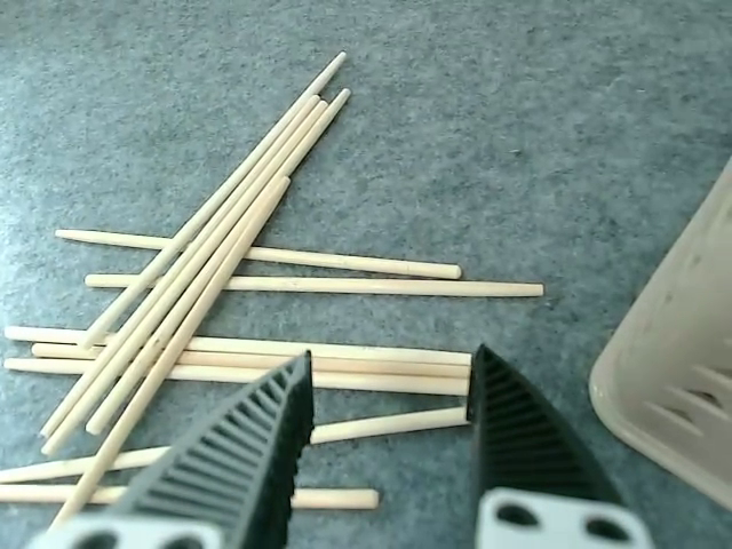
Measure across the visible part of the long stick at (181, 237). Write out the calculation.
True size ≈ 19.0 cm
Edges: (83, 346), (345, 57)
Apparent size = √((345 - 83)² + (346 - 57)²) = 390 px
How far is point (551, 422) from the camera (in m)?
0.102
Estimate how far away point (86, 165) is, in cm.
26.7
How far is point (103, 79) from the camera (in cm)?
30.4
